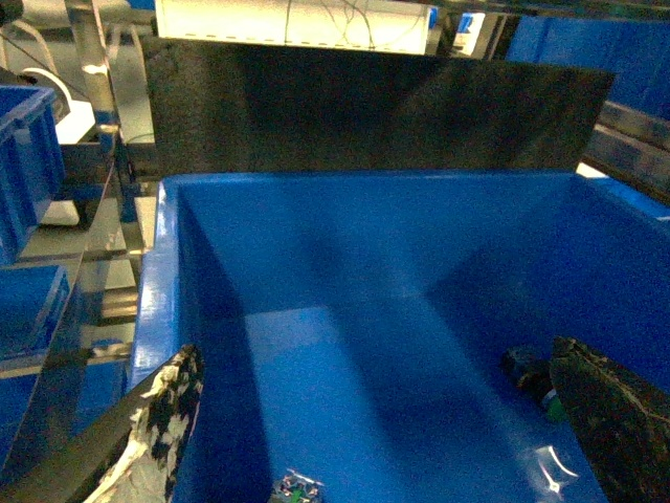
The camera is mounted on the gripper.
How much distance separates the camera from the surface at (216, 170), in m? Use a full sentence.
The estimated depth of the surface at (216, 170) from the camera is 0.386 m.
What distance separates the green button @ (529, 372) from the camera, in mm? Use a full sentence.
The green button @ (529, 372) lies at roughly 412 mm from the camera.
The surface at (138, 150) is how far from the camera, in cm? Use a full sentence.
Along the camera's viewing axis, the surface at (138, 150) is 84.1 cm out.
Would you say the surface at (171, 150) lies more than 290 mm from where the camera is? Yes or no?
Yes
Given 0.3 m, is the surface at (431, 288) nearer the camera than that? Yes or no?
No
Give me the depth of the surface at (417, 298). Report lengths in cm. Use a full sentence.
The estimated depth of the surface at (417, 298) from the camera is 53.1 cm.
